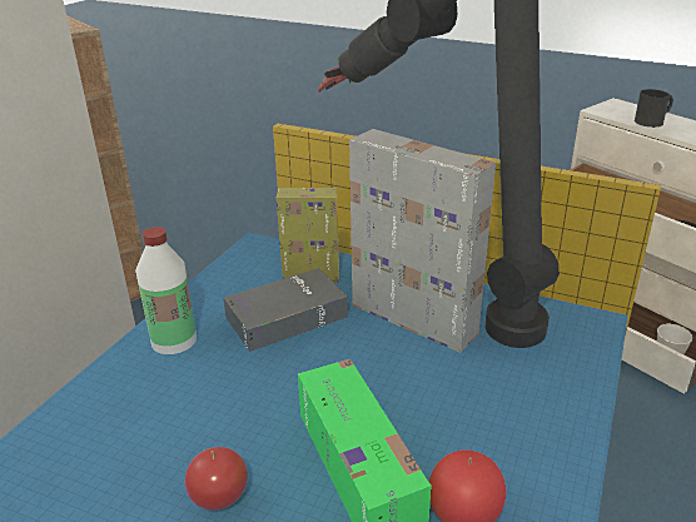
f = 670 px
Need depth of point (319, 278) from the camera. About 1076 mm from the camera.
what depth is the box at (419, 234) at I'd say 922 mm.
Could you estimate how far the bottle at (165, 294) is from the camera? It's about 936 mm away.
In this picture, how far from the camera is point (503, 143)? It's 868 mm away.
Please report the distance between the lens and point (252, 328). Roughly 970 mm.
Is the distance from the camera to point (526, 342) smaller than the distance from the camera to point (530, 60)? No
